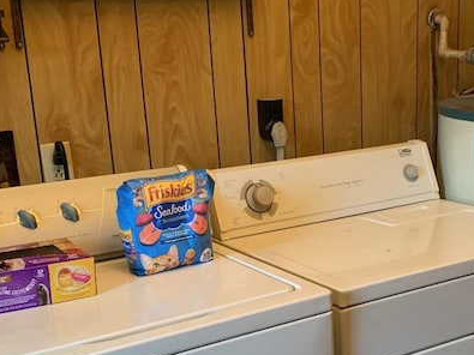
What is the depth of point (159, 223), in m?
1.626
